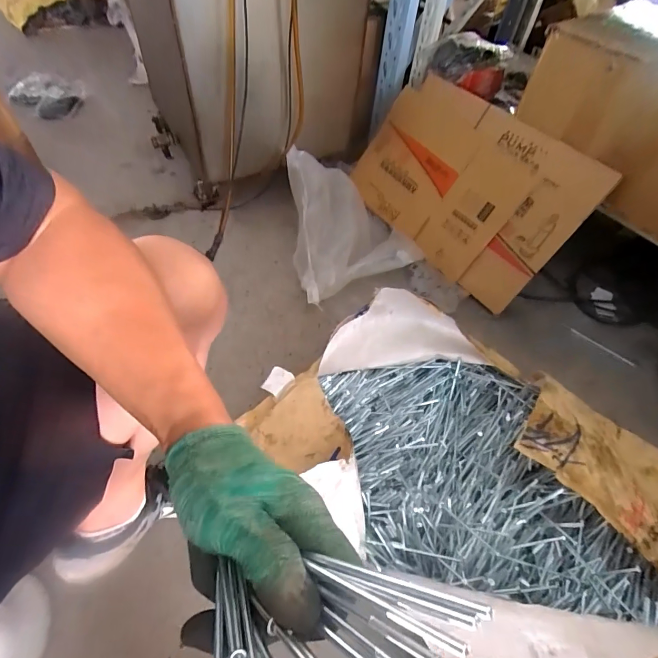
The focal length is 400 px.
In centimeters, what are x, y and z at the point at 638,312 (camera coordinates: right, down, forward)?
(80.2, -4.3, 103.4)

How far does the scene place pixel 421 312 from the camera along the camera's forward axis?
0.727 metres

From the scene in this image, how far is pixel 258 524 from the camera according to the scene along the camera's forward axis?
20.5 centimetres

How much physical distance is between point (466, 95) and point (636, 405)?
2.829 feet

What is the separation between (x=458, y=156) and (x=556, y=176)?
0.259 m

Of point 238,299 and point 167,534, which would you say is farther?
point 238,299

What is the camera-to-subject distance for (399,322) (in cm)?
74.3

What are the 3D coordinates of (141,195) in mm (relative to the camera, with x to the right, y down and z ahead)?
(-706, -505, 1499)

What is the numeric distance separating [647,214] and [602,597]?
731mm

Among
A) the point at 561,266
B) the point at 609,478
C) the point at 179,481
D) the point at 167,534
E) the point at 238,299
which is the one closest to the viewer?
the point at 179,481

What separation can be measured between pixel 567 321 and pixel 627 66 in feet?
1.780

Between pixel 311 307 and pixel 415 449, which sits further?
pixel 311 307

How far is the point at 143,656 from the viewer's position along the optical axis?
60.5 cm

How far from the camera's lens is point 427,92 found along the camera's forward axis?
111.3 cm

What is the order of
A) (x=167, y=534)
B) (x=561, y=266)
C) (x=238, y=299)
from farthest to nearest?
(x=561, y=266), (x=238, y=299), (x=167, y=534)

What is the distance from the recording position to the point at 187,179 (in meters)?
1.243

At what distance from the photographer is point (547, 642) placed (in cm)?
50.1

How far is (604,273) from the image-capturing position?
1160mm

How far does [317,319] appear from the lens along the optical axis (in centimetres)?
103.4

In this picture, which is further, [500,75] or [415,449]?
[500,75]

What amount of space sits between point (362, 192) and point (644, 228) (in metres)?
0.710

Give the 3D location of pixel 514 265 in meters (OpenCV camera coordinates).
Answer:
(0.448, -0.153, 0.967)

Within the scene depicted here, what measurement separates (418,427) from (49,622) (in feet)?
2.134
